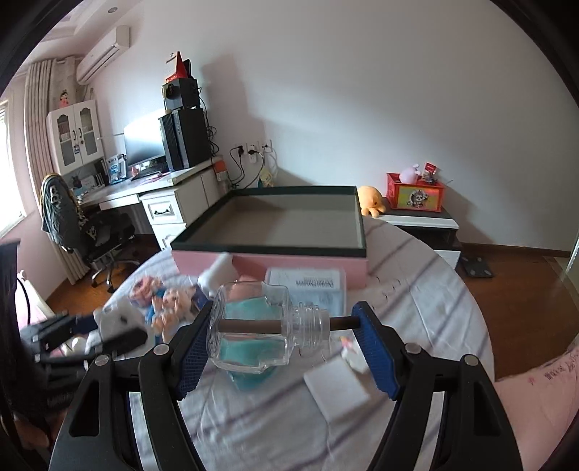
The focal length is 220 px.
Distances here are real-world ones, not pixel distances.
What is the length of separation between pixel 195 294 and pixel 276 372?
14.9cm

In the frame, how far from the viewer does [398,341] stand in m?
0.08

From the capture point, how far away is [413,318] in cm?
21.1

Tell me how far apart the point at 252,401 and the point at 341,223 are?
1.103 feet

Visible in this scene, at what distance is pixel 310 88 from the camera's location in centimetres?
107.5

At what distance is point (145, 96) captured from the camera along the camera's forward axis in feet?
4.11

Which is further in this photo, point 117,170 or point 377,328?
point 117,170

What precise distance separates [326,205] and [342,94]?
1039mm

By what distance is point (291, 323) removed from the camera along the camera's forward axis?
0.10 m

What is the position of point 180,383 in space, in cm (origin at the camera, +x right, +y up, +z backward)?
(-3.6, -4.6, -6.0)

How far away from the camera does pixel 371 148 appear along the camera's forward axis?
1.19 metres

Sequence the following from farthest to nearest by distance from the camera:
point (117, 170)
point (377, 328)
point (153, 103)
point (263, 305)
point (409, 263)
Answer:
point (117, 170), point (153, 103), point (409, 263), point (263, 305), point (377, 328)

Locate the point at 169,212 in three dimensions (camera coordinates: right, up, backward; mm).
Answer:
(-634, 197, -1101)

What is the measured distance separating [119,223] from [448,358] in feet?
6.67

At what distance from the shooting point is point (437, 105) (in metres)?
0.91

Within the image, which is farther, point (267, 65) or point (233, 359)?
point (267, 65)

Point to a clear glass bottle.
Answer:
(253, 326)

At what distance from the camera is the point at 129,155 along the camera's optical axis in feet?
4.56
